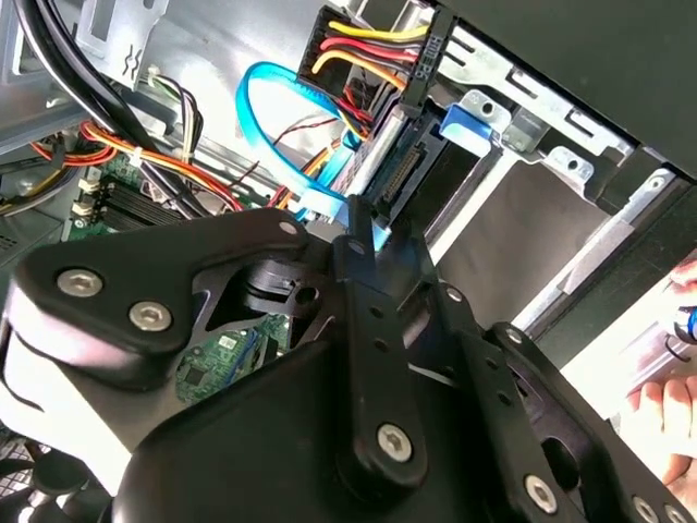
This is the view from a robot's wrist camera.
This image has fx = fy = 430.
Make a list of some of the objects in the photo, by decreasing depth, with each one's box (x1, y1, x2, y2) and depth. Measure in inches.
1. black cable: [14, 0, 209, 218]; 6.2 in
2. black cable: [330, 46, 411, 75]; 4.5 in

